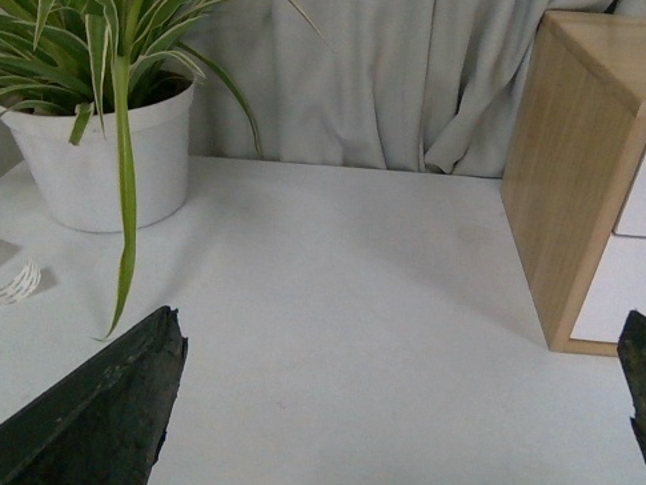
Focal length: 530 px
Q1. Estimate depth: the point at column 553, row 215. Measure in cm. Tell me briefly.
A1. Close to 42.5 centimetres.

Q2. Which is nearest the camera out of the point at column 534, row 332 and the point at column 420, row 16? Tell me briefly.
A2. It's the point at column 534, row 332.

Q3. what's the real distance the point at column 21, row 384 to the point at column 251, row 252
Measure in cm. Tell me briefly.
A3. I get 21.3 centimetres.

Q4. Along the viewing direction, how far away is the point at column 69, row 321? Measure in cm. Tell me briefly.
A4. Looks like 42.6 centimetres.

Q5. What's the camera's distance to the point at column 446, row 192? Measure in cm. Tell me briefly.
A5. It's about 62.1 centimetres away.

Q6. Under 40 centimetres from the camera, the point at column 251, row 252? Return a boolean.
A6. false

Q7. What depth does the camera see the point at column 21, row 384 at? Measure in cm. Tell me briefly.
A7. It's 37.6 centimetres away.

